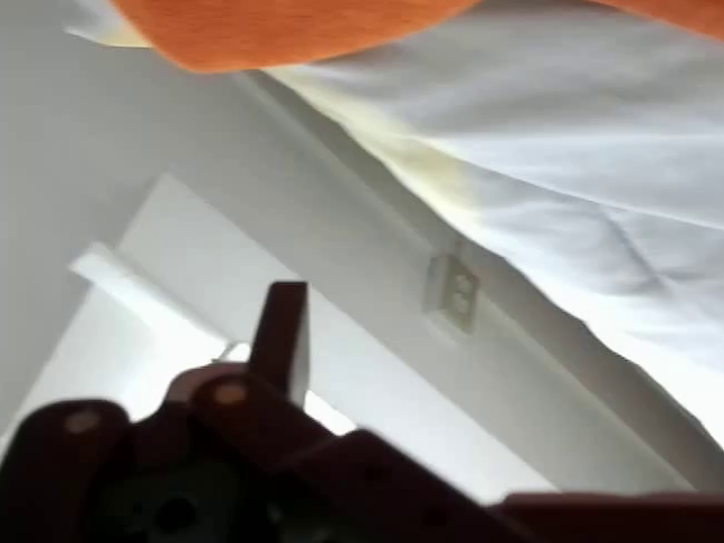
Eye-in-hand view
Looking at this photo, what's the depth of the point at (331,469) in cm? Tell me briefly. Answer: I'd estimate 9.2 cm.
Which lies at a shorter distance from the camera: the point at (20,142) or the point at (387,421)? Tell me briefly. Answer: The point at (20,142), by the look of it.
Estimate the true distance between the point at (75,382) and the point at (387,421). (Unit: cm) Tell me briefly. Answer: I'd say 38.1 cm.
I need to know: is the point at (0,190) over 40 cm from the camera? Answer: yep
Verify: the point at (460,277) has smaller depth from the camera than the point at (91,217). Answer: nope
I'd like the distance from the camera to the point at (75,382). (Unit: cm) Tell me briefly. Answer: The point at (75,382) sits about 66.9 cm away.
